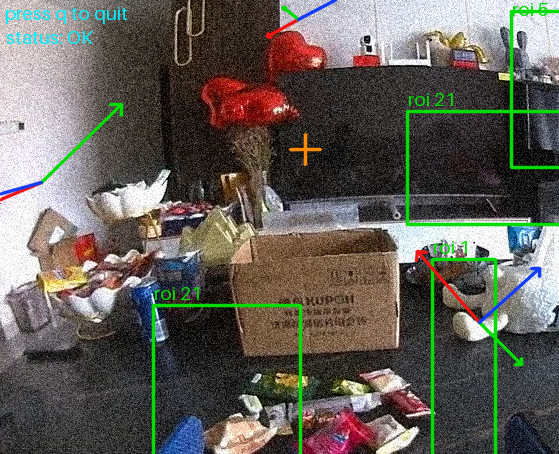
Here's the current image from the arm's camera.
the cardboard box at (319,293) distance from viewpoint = 488 millimetres.
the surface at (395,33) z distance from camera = 1795 millimetres.
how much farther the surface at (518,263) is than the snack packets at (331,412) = 272 millimetres.
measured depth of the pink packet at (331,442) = 304 millimetres.
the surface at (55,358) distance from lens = 602 millimetres.
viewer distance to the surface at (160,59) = 3942 millimetres.
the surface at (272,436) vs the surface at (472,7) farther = The surface at (472,7).
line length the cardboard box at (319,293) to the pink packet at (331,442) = 217 millimetres.
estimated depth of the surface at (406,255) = 1618 millimetres.
